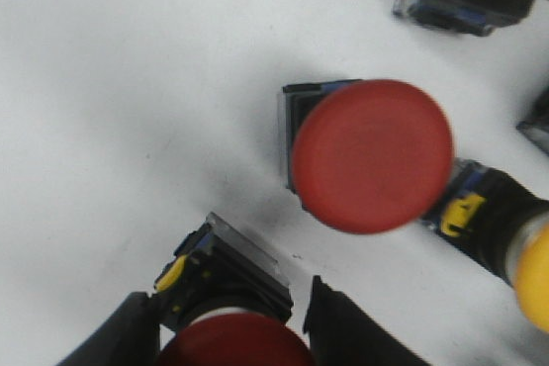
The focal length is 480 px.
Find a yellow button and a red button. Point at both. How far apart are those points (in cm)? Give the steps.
Yellow button: pixel (532, 271), depth ≈ 12.8 cm
Red button: pixel (372, 157), depth ≈ 11.7 cm
Offset across the image ≈ 5.3 cm
Depth offset = 12.8 - 11.7 = 1.1 cm
Straight-line distance = √(offset across the image² + depth offset²) = √(5.3² + 1.1²) = 5.4 cm
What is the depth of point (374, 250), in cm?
20.4
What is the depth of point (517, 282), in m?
0.131
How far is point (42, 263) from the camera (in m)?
0.200
